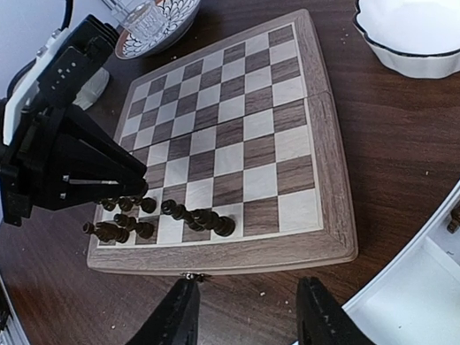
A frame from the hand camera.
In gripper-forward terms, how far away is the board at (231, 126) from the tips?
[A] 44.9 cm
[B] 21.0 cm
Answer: B
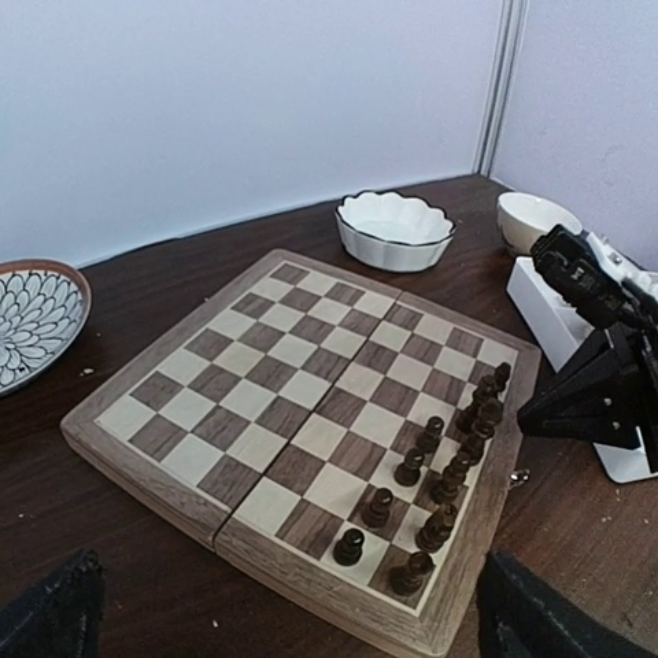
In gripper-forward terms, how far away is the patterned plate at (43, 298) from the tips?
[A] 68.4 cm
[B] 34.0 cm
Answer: B
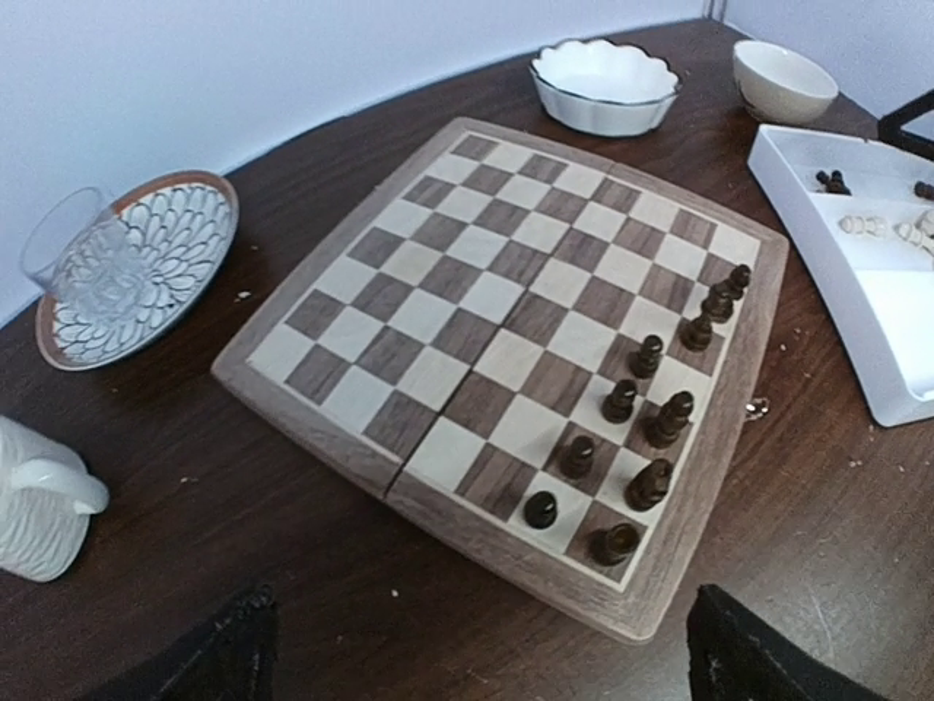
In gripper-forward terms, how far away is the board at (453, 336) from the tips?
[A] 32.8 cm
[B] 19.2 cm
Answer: B
